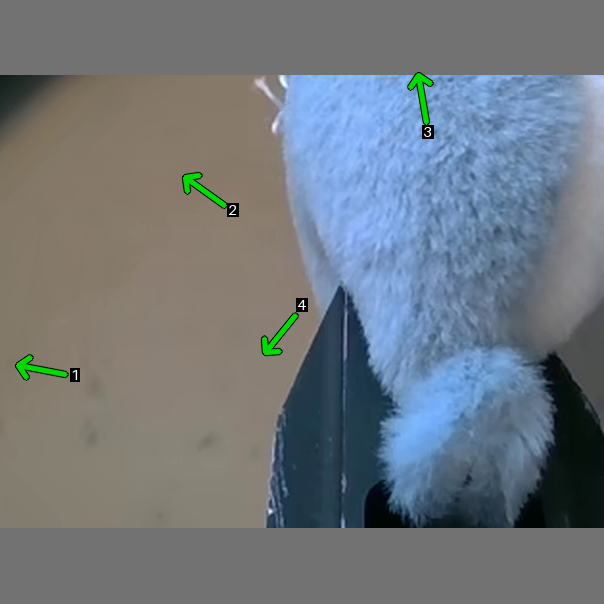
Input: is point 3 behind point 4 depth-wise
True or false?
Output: False
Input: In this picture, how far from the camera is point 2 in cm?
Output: 19.0 cm
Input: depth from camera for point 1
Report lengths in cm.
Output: 20.4 cm
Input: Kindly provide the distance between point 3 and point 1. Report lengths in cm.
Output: 15.3 cm
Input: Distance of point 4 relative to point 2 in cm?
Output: 4.8 cm
